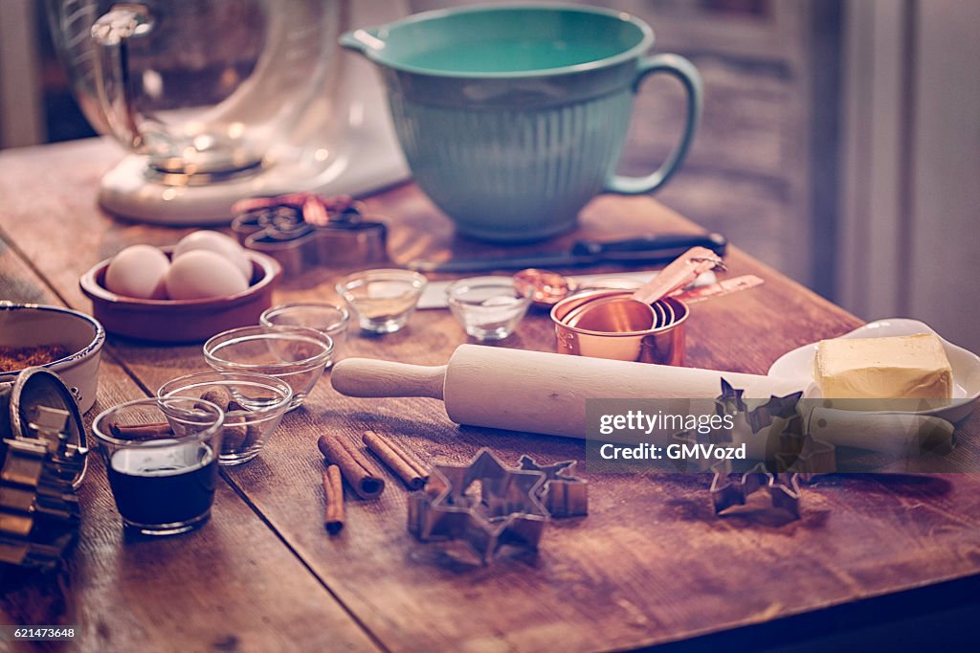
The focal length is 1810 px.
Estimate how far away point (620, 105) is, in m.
1.409
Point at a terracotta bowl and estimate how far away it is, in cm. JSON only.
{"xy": [180, 311], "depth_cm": 124.9}
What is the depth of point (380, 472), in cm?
107.6
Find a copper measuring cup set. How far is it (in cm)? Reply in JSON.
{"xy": [634, 316], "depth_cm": 118.4}
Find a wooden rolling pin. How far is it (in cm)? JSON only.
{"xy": [534, 388], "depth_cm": 109.7}
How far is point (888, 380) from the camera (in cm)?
106.5
